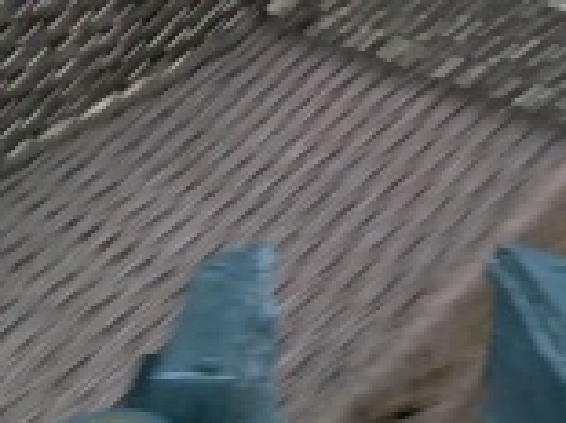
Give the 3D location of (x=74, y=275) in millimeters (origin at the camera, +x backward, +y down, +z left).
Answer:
(-314, 25, 81)

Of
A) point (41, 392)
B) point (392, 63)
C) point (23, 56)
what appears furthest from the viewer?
point (392, 63)

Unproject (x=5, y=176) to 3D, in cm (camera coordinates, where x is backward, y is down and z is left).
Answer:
(-36.3, -1.5, 12.4)

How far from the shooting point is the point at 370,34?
0.418 meters

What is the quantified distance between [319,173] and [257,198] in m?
0.031

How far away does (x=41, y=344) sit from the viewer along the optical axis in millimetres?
288

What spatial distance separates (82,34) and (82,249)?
0.358ft

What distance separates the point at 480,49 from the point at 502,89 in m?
0.022

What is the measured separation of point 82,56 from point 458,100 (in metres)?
0.179

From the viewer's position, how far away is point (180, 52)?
420 mm

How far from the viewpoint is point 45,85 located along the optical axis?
0.368 metres

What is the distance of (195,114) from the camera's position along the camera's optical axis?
1.282 feet

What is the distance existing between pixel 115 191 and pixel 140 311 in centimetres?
7.4

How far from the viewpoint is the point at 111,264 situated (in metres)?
0.317

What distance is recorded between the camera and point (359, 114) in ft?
1.254

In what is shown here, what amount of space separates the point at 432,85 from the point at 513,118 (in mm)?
46

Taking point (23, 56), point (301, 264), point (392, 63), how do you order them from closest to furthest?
point (301, 264) → point (23, 56) → point (392, 63)

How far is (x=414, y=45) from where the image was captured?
40.3 centimetres

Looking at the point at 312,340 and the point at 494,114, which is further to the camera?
the point at 494,114

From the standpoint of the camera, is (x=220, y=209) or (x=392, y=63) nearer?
(x=220, y=209)

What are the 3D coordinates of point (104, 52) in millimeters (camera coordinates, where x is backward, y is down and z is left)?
(-385, -75, 84)

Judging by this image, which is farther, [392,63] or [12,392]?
[392,63]

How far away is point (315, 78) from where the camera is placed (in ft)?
1.338
